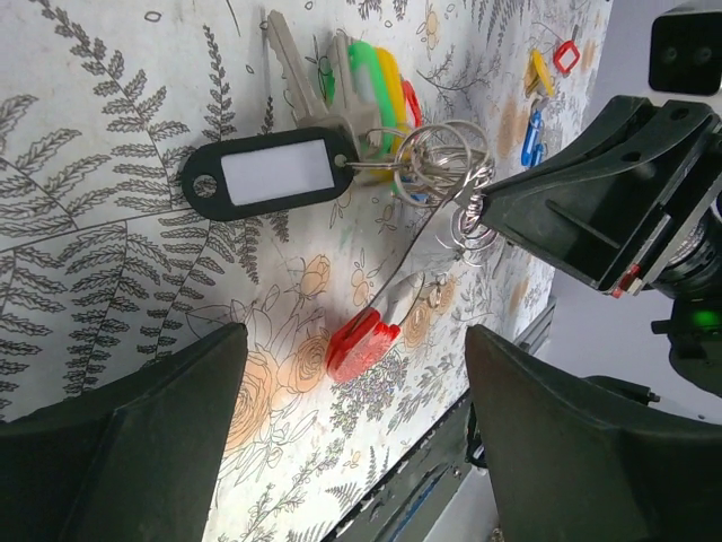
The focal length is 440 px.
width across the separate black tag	0.9 inches.
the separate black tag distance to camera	5.0 inches.
